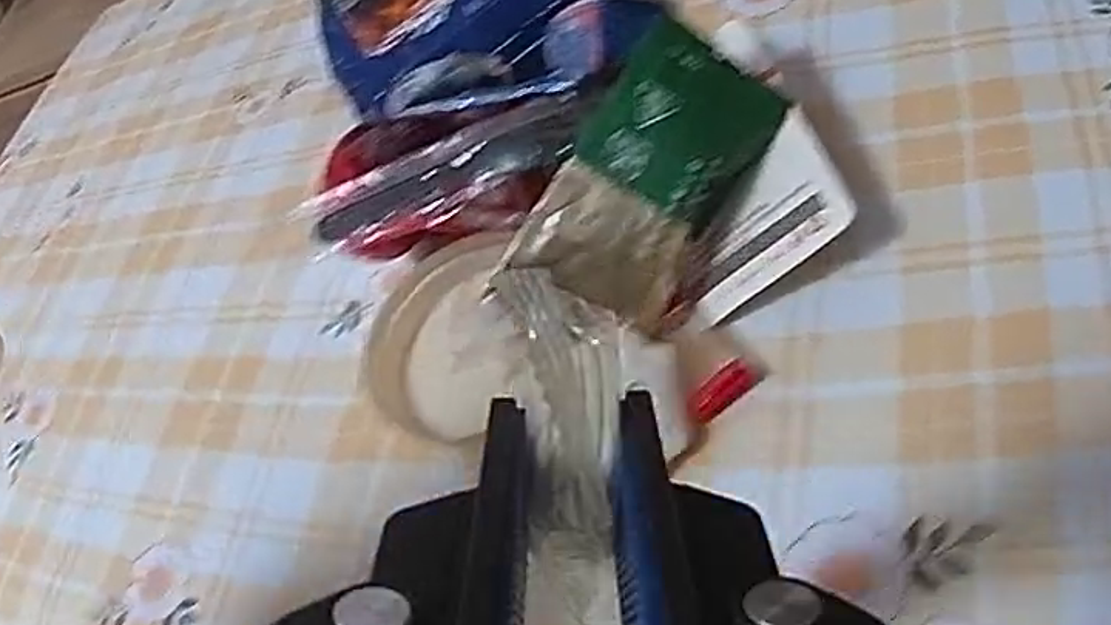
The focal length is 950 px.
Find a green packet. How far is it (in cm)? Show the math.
Location: (679, 130)
Edge pixels: (616, 83), (747, 173)
Apparent span = √((747 - 616)² + (173 - 83)²) = 159 px
Actual span ≈ 5.3 cm
Distance from the camera = focal length · actual span / apparent span = 950 · 5.3 / 159 = 31.7 cm
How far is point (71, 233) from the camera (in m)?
0.569
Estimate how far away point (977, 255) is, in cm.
29.1
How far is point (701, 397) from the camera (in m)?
0.294
